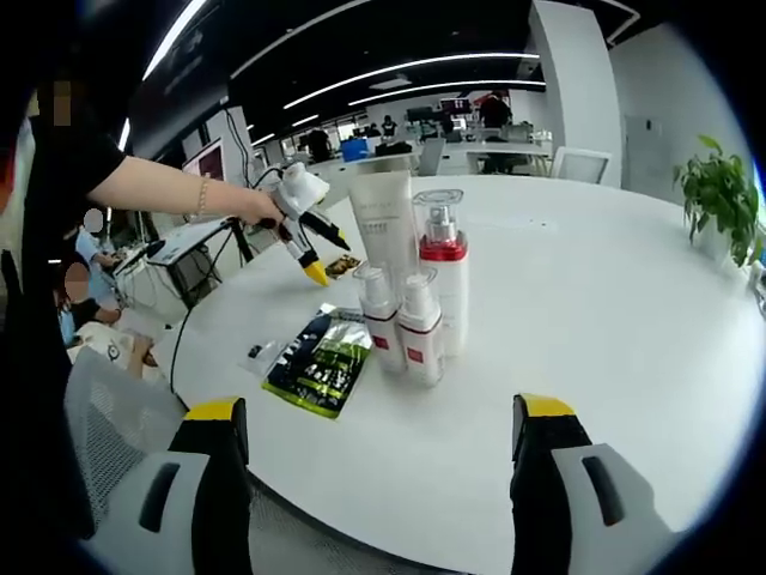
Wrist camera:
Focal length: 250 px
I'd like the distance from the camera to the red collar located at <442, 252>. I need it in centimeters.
19 centimeters
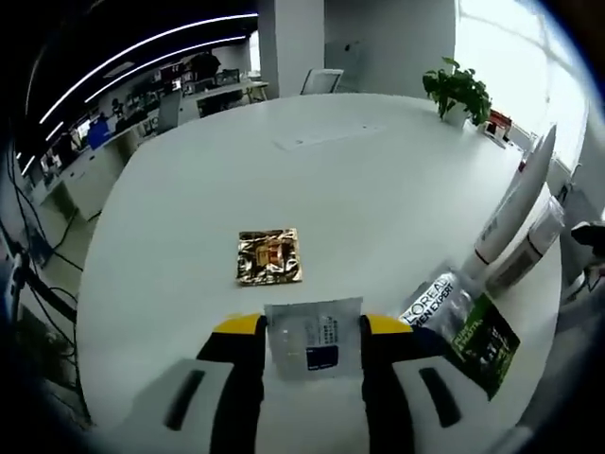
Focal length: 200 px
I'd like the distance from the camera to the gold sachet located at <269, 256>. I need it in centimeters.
20 centimeters
